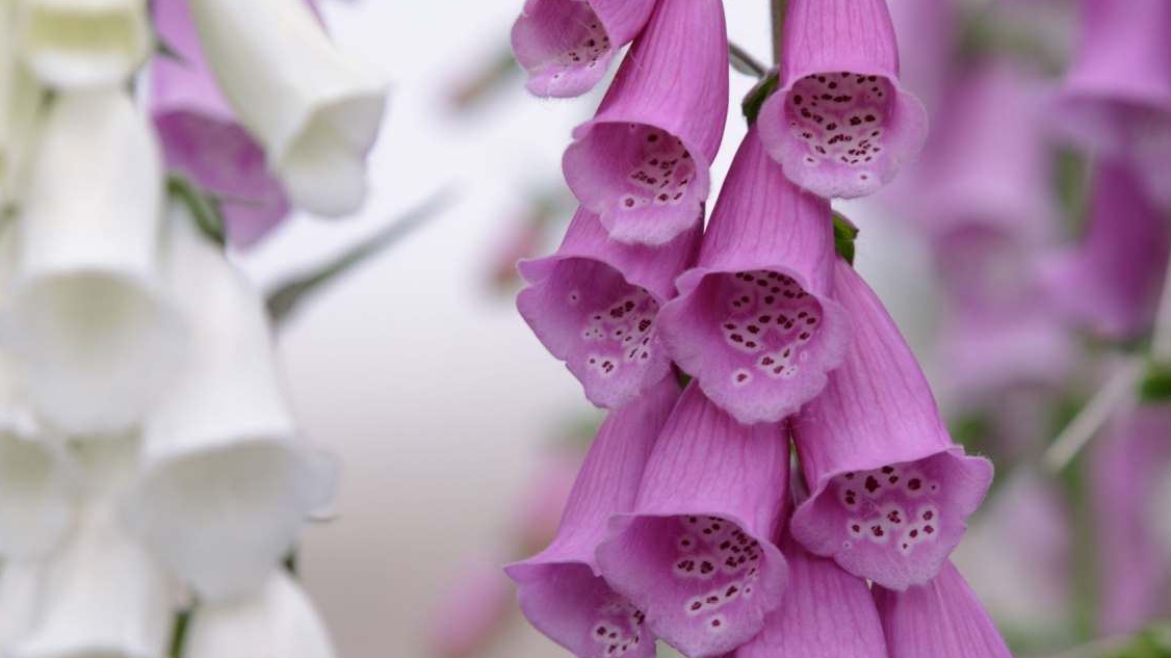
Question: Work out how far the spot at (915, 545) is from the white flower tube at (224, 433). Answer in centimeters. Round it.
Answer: 8 centimeters

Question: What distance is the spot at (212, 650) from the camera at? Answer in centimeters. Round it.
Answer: 28 centimeters

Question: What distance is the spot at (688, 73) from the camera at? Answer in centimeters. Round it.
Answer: 28 centimeters

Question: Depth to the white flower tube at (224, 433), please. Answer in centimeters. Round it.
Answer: 27 centimeters

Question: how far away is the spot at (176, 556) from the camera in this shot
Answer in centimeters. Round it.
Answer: 27 centimeters

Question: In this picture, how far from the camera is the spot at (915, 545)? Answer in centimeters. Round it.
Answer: 27 centimeters

